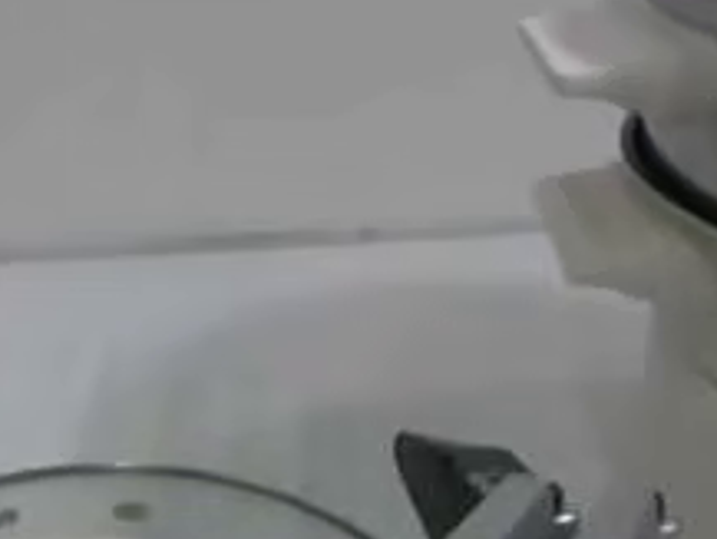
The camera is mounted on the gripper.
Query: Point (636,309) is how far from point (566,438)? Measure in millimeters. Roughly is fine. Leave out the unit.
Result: 135
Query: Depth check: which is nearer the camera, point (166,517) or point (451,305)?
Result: point (166,517)
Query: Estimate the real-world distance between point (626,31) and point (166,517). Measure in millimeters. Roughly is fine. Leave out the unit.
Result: 246
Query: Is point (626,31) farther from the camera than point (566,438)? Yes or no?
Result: no
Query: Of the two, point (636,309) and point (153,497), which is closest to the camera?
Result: point (153,497)
